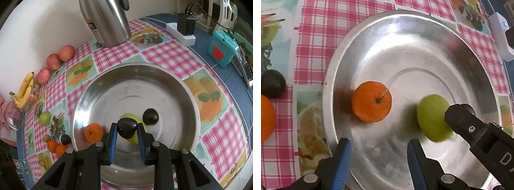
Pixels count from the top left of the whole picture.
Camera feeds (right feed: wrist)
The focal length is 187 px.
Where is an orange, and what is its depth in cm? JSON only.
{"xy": [371, 102], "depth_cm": 15.8}
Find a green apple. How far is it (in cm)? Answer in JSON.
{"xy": [431, 117], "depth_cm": 18.0}
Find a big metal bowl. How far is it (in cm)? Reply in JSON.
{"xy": [405, 26], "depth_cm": 20.9}
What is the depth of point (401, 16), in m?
0.20
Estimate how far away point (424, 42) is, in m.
0.23
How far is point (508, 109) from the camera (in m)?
0.30
